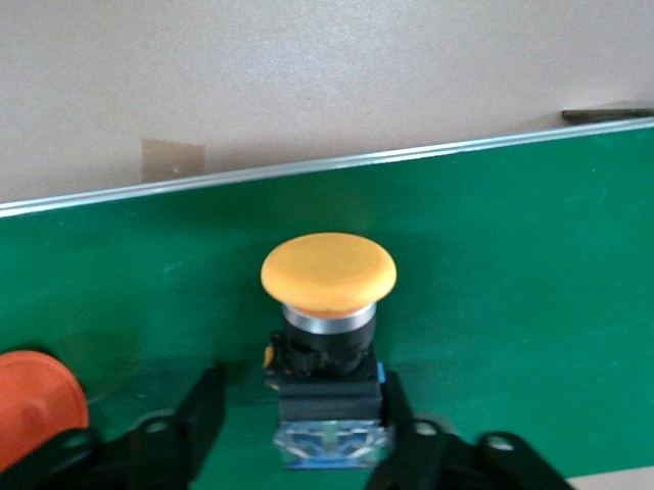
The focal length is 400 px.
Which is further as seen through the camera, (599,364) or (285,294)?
(599,364)

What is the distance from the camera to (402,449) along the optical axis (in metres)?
0.103

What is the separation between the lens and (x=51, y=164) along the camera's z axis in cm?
18.5

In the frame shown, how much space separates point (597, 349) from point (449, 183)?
92 millimetres

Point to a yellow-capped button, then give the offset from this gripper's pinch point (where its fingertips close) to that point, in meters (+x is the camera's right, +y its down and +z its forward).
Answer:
(329, 343), offset (0.011, -0.031, -0.047)

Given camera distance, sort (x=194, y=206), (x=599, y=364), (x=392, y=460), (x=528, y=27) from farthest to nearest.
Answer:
(x=528, y=27), (x=599, y=364), (x=194, y=206), (x=392, y=460)

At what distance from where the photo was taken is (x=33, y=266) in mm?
128

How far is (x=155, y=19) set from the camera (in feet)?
0.551

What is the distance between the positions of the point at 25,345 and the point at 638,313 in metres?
0.223

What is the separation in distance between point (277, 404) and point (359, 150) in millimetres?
119

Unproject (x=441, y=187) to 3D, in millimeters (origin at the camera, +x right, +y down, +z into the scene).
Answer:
(36, -19, 126)

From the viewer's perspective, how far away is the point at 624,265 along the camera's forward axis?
5.51 inches

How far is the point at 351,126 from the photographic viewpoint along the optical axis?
186mm

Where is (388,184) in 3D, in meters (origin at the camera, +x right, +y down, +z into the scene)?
(0.019, -0.020, 0.124)

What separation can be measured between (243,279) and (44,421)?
0.082m

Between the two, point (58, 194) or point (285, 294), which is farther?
point (58, 194)

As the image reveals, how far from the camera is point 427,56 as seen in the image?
0.584 ft

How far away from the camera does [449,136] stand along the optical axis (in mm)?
190
